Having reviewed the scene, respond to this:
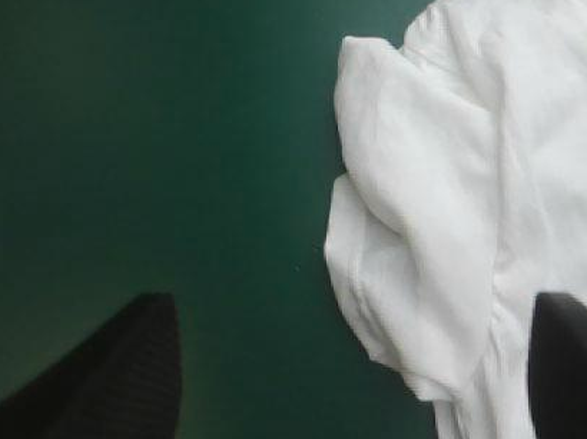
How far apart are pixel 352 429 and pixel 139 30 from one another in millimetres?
242

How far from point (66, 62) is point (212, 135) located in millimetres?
94

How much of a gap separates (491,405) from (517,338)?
3.2 centimetres

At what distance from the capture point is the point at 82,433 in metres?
0.086

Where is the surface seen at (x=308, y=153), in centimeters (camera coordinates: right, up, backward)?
(0.8, 3.5, -37.6)

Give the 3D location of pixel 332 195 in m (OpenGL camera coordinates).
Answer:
(0.020, 0.013, -0.368)

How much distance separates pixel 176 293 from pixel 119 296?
3.0cm

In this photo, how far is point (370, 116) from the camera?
1.141 ft

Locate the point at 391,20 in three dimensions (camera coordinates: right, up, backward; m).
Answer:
(0.054, 0.110, -0.380)

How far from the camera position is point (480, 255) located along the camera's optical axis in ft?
1.072

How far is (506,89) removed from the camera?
0.338m

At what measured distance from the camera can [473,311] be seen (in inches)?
12.71

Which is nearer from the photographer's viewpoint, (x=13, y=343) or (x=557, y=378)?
(x=557, y=378)

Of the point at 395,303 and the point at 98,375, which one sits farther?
the point at 395,303

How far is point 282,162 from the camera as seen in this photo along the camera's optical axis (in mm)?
377

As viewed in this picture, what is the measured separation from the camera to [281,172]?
0.376 meters

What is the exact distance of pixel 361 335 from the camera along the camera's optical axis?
353 mm

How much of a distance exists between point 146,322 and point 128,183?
0.290 metres

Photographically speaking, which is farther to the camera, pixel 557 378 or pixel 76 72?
pixel 76 72

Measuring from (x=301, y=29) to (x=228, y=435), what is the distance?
0.704 ft

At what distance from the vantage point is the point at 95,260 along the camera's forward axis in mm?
383
